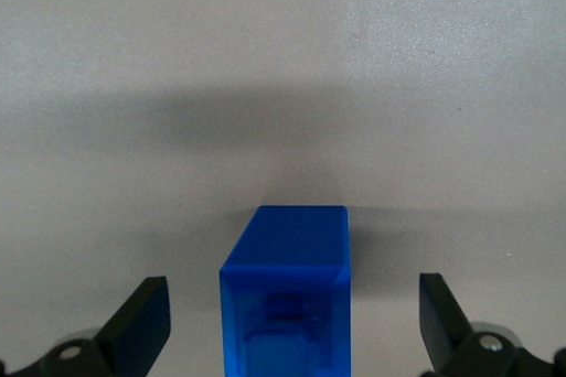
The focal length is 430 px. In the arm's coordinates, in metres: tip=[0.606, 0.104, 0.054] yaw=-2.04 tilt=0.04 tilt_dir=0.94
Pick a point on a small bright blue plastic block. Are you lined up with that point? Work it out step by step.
Small bright blue plastic block: at (287, 271)
Going straight down, the gripper lands at: (298, 272)
Offset right in the image ≈ -0.003 m
Offset up in the image ≈ 0.003 m
Image right, in the arm's axes = (cos(yaw), sin(yaw)) = (cos(-2.04), sin(-2.04)) = (-0.452, -0.892)
Image up, in the arm's axes = (-sin(yaw), cos(yaw)) = (0.892, -0.452)
Move = offset right * image right + offset up * image up = -0.003 * (-0.452, -0.892) + 0.003 * (0.892, -0.452) = (0.004, 0.001) m
Target = tip + move = (0.606, 0.104) + (0.004, 0.001) = (0.610, 0.105) m
Distance to move = sqrt(0.004^2 + 0.001^2) = 0.004 m
Lined up (within 0.02 m)? 0.004 < 0.02, so yes
